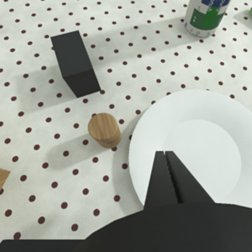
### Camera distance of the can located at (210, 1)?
Approximately 19.4 cm.

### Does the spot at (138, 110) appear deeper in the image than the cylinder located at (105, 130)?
yes

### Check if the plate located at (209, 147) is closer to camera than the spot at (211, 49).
yes

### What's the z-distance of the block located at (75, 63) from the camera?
Maybe 18.8 cm.

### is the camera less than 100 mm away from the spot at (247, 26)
no

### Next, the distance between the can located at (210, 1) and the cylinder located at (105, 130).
About 20.2 cm.

